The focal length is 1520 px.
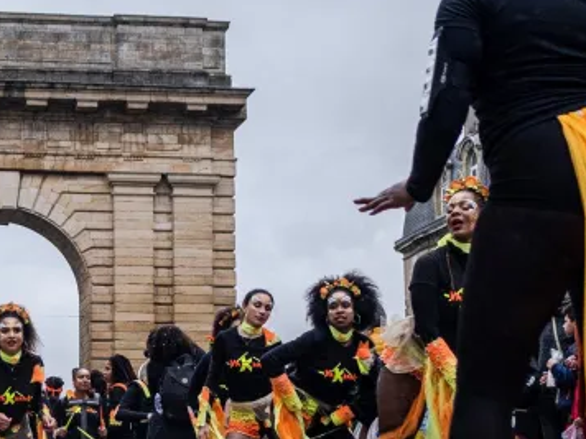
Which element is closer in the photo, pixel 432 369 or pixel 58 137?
pixel 432 369

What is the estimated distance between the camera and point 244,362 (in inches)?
448

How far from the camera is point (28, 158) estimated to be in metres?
33.4

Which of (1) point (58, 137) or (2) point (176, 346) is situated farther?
(1) point (58, 137)

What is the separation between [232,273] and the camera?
113 ft

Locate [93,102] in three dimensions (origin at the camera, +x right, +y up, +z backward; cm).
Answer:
(-441, 258, -3333)

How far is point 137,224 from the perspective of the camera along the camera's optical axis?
33.5 m

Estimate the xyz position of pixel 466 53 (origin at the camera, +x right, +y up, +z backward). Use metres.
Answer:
(0.50, 0.48, -4.43)

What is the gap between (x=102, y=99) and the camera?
33379 mm

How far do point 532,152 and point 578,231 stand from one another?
259 millimetres

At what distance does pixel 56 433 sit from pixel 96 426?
50cm

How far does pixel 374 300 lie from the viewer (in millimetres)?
11189

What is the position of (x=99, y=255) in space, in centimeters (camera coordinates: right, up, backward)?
(-427, -80, -3337)

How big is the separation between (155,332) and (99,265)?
18.4 meters

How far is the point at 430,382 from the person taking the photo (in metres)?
8.60

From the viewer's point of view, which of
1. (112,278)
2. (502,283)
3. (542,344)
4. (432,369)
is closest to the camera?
(502,283)

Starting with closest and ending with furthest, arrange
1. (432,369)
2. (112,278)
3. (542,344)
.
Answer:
1. (432,369)
2. (542,344)
3. (112,278)

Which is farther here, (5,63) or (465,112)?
(5,63)

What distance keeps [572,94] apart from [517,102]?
0.16 metres

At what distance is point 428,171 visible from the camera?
14.7ft

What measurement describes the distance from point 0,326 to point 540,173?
764 centimetres

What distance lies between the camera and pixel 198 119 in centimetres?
3430

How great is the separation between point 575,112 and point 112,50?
3018 cm
